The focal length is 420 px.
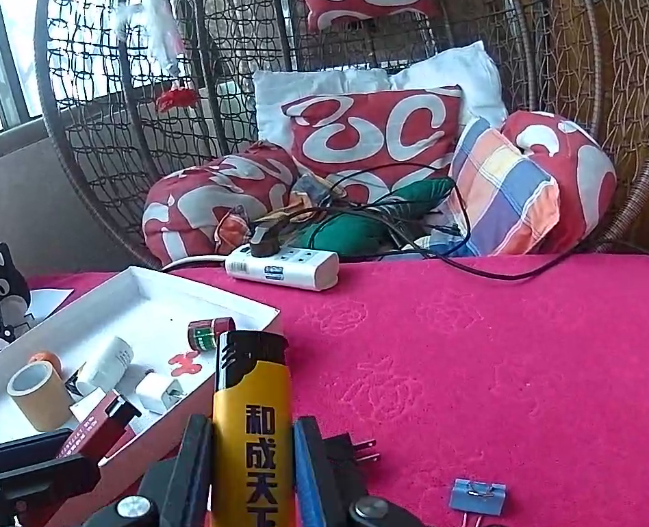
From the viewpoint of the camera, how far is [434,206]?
71.4 centimetres

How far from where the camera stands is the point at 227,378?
4.80 inches

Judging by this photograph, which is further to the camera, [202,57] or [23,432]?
[202,57]

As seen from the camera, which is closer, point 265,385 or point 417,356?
point 265,385

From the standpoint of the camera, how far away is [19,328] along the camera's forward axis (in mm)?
461

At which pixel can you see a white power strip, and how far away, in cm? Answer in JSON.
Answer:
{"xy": [283, 267], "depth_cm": 46.2}

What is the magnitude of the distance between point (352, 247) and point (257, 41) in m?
0.694

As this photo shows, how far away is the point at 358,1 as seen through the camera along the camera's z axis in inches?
33.17

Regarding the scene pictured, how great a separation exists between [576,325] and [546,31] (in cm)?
66.9

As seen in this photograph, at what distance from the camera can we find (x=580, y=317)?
345mm

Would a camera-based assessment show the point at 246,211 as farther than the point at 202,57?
No

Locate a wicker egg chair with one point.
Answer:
(597,60)

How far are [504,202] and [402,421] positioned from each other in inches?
12.95

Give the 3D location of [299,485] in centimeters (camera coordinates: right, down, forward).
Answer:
(-0.5, 5.5, 9.5)

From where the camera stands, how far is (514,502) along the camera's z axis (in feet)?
0.682

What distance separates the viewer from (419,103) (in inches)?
33.11

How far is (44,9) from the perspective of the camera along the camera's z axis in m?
0.506

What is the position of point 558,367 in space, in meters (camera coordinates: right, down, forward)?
(0.194, 0.076, 0.298)

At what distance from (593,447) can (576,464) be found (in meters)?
0.021
